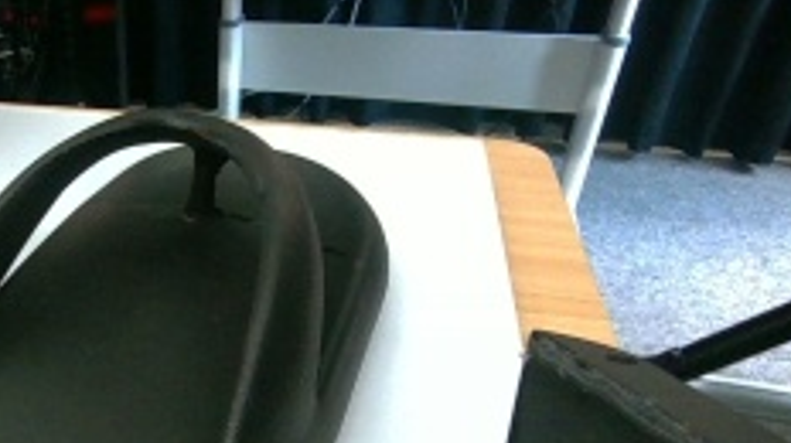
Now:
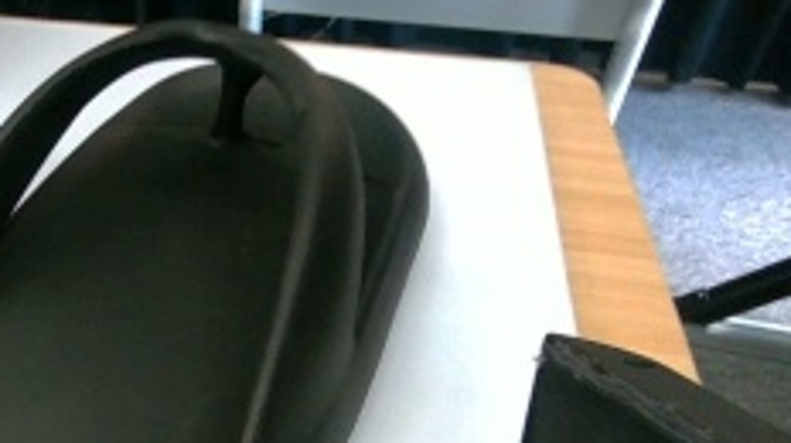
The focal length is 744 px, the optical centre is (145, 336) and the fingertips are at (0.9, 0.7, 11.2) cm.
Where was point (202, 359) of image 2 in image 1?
[176, 420]
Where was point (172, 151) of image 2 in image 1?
[148, 227]
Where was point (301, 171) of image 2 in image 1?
[263, 239]
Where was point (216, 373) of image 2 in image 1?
[188, 432]
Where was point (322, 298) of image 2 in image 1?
[284, 358]
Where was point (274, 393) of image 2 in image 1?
out of view
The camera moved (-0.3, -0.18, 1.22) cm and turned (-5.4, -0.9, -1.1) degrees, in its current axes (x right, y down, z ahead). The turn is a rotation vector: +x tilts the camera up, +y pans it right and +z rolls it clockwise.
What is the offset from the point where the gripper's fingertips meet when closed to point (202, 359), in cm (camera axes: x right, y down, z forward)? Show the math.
Same point in image 1: (176, 420)
Lens distortion: small, but there's too little parallax to triangulate reliably
Depth ≈ 17.2 cm
Right of the camera = (x - centre x) × depth / focal length = (202 - 145) × 17.2 / 744 = 1.3 cm
Down from the camera = (y - centre y) × depth / focal length = (359 - 336) × 17.2 / 744 = 0.5 cm
Offset = (right, down, depth) - fingertips = (1.3, 0.5, 17.2) - (0.9, 0.7, 11.2) = (0.4, -0.2, 6.0) cm
Is that point where the fingertips would close? no
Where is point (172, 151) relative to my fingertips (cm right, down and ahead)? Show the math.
Same point in image 1: (148, 227)
Lens distortion: small
Corrected for the turn = (148, 227) rotated by (5.4, 0.9, 1.1) degrees = (163, 154)
Disparity in x = 163 - 172 = -9 px, too small to triangulate
Depth ≈ 25.2 cm
Right of the camera = (x - centre x) × depth / focal length = (172 - 145) × 25.2 / 744 = 0.9 cm
Down from the camera = (y - centre y) × depth / focal length = (151 - 336) × 25.2 / 744 = -6.3 cm
Offset = (right, down, depth) - fingertips = (0.9, -6.3, 25.2) - (0.9, 0.7, 11.2) = (0.0, -7.0, 14.0) cm
Is that point where the fingertips would close? no
